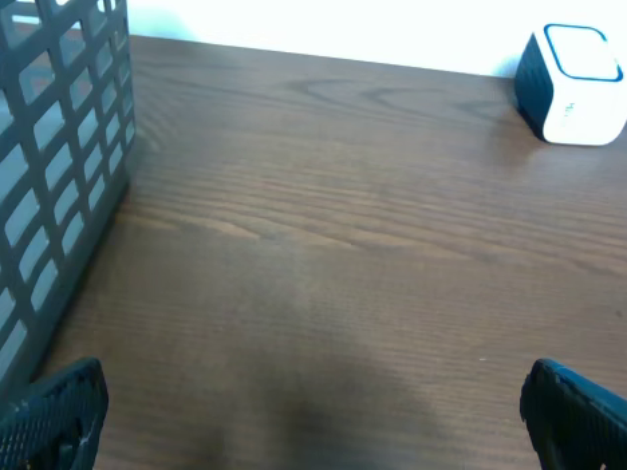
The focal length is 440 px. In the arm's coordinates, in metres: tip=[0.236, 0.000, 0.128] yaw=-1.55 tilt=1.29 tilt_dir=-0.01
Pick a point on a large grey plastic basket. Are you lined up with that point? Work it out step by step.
Large grey plastic basket: pixel (8, 129)
Spot straight below the gripper: below the picture
Offset right in the picture ≈ -0.119 m
Offset up in the picture ≈ 0.103 m
Picture right, in the arm's axes = (cos(yaw), sin(yaw)) = (cos(-1.55), sin(-1.55)) = (0.021, -1.000)
Picture up, in the arm's axes = (-sin(yaw), cos(yaw)) = (1.000, 0.021)
Move = offset right * picture right + offset up * picture up = -0.119 * (0.021, -1.000) + 0.103 * (1.000, 0.021) = (0.101, 0.121) m
Target = tip + move = (0.236, 0.000) + (0.101, 0.121) = (0.337, 0.121) m
Distance to move = sqrt(0.101^2 + 0.121^2) = 0.158 m
Lined up (within 0.02 m)? 0.158 >= 0.02, so no
